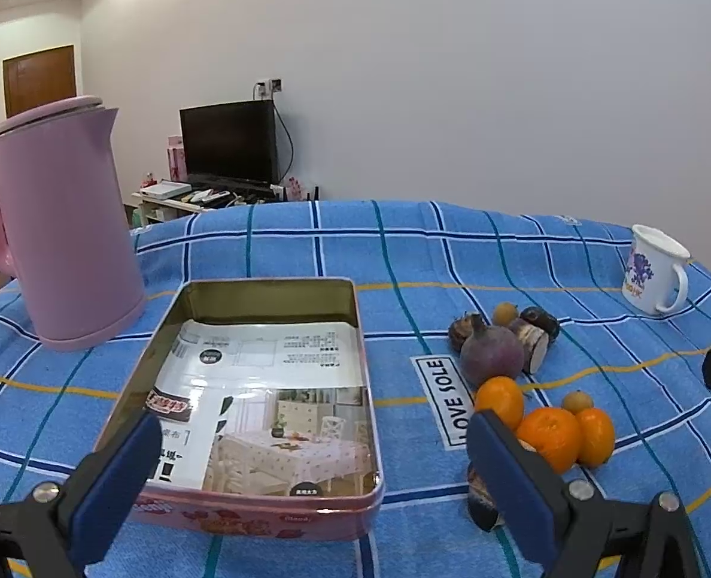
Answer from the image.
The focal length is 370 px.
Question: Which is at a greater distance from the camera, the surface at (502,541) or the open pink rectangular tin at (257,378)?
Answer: The open pink rectangular tin at (257,378)

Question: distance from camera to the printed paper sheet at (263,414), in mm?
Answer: Approximately 230 millimetres

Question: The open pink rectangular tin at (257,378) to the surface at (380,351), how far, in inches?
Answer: Approximately 4.0 inches

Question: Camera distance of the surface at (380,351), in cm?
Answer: Approximately 30.0 centimetres

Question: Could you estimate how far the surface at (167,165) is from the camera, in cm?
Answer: Approximately 236.9 centimetres

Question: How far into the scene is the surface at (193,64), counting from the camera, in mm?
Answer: Approximately 1847 millimetres

